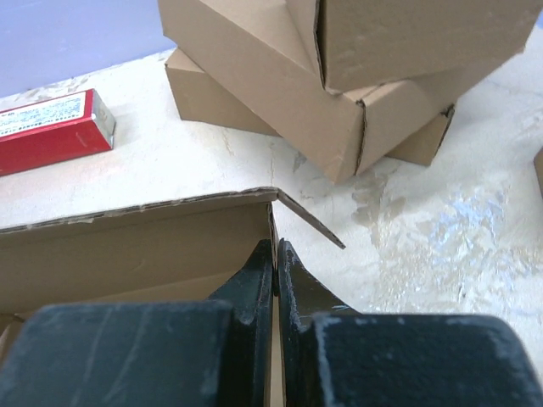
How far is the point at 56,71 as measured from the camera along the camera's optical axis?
1.371 ft

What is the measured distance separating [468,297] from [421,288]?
0.032 m

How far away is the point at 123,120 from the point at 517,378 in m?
0.409

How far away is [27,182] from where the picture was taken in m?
0.336

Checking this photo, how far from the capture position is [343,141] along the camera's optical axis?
7.48 inches

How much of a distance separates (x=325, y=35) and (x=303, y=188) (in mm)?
158

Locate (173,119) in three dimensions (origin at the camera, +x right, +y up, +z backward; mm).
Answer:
(-114, 98, -364)

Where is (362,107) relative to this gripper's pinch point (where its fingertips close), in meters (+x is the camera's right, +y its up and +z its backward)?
(0.045, 0.070, -0.023)

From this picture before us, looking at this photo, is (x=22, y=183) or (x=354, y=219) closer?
(x=354, y=219)

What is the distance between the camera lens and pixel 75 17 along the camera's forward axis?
1.252 ft

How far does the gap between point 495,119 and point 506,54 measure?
0.165 meters

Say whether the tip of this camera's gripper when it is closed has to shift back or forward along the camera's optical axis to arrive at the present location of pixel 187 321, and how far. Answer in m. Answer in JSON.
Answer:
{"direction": "back", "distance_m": 0.116}

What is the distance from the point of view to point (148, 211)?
0.125m

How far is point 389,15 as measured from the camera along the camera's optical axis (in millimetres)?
146

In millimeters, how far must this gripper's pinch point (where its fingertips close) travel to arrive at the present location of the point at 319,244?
122

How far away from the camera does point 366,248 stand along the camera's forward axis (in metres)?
0.259

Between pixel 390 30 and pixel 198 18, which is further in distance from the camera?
pixel 198 18

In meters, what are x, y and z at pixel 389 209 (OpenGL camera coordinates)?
(0.091, -0.001, -0.276)

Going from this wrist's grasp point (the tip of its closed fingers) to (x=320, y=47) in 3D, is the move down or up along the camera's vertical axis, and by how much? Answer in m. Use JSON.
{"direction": "up", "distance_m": 0.095}

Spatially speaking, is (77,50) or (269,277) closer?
(269,277)

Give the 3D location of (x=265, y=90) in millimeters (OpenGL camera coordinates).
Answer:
(-9, 83, -234)

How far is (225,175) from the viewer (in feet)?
1.025

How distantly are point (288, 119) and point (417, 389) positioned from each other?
0.212 m

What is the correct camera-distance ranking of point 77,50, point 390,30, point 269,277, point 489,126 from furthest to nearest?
point 77,50 > point 489,126 > point 390,30 > point 269,277

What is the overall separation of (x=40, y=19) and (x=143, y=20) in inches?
4.33

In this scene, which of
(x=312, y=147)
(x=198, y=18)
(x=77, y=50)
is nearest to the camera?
(x=312, y=147)

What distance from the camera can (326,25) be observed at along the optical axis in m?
0.146
